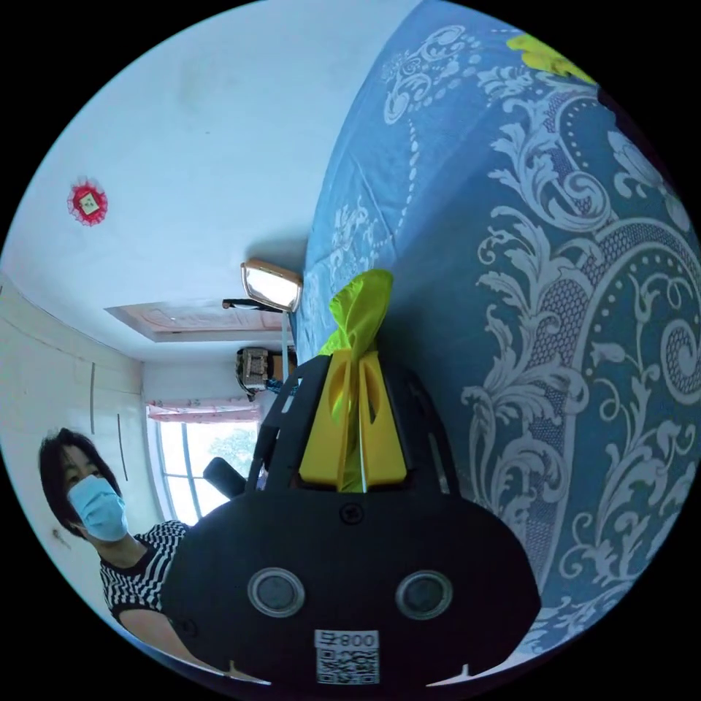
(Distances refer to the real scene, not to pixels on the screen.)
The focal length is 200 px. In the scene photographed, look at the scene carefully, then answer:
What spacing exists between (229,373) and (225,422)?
0.830 metres

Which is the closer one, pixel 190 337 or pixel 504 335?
pixel 504 335

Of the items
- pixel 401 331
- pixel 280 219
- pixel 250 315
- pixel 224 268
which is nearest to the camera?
pixel 401 331

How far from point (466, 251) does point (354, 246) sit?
28.0 cm

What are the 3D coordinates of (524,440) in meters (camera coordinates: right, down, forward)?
(0.103, 0.051, 0.092)

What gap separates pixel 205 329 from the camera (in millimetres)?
2109

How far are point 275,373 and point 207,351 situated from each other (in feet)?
3.586

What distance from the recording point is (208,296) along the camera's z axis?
127.0 cm

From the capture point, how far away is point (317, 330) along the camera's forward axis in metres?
0.735

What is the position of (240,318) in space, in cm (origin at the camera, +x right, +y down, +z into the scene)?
(-119.5, -39.3, 194.6)

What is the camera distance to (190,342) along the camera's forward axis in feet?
7.043

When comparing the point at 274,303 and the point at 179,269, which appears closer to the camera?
the point at 179,269

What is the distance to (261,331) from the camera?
2392mm

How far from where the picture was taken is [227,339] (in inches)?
89.32

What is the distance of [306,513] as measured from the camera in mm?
44

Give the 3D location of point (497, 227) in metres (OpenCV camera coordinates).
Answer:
(0.096, -0.086, 0.100)

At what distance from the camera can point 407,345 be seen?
216mm

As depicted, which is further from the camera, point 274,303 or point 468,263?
point 274,303

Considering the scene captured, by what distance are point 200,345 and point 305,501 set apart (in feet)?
9.972

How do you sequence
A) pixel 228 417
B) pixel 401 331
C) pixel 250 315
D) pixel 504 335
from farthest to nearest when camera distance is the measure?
pixel 228 417 > pixel 250 315 > pixel 401 331 > pixel 504 335

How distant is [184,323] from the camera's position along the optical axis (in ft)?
6.012

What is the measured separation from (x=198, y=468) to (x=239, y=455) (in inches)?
38.11

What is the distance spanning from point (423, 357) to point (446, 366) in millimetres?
31
